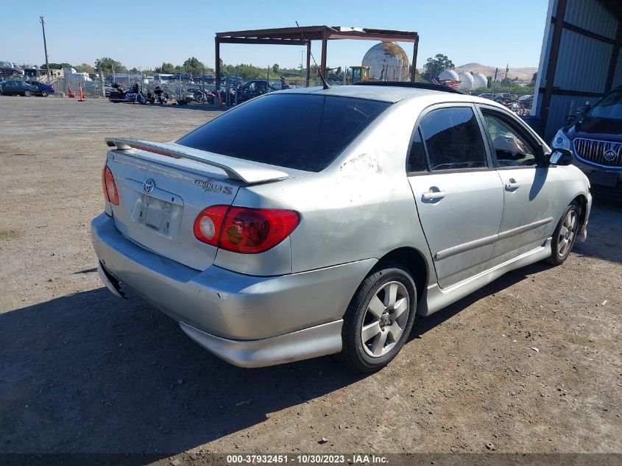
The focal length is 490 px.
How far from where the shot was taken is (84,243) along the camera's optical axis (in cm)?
509

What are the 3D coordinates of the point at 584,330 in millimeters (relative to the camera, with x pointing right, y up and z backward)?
(2131, -764, -3793)

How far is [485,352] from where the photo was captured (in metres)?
3.41

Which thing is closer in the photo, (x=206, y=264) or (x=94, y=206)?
(x=206, y=264)

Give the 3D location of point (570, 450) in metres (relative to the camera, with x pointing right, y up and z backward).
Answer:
(1.35, -1.13, -2.53)

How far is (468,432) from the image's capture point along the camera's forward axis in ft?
8.57

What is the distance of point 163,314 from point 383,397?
1.76 m

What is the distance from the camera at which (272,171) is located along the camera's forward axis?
2.51 metres

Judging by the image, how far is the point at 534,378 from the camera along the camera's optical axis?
3.14 meters

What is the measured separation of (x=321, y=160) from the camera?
2.76 metres

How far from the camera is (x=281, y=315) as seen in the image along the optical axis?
239 cm

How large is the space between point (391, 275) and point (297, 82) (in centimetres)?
4133

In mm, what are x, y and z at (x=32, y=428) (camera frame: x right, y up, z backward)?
(-1427, -1001, -2494)

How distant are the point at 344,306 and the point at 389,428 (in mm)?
691

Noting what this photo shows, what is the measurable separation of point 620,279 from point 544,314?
144 centimetres

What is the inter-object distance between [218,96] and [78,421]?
1312 inches

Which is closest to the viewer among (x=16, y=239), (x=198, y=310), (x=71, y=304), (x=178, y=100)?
(x=198, y=310)

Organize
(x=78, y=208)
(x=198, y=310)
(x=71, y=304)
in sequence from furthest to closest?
(x=78, y=208)
(x=71, y=304)
(x=198, y=310)

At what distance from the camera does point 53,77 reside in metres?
56.4

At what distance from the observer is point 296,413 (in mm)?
2715

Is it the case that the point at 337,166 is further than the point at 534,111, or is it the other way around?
the point at 534,111

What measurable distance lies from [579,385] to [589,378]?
0.14 metres
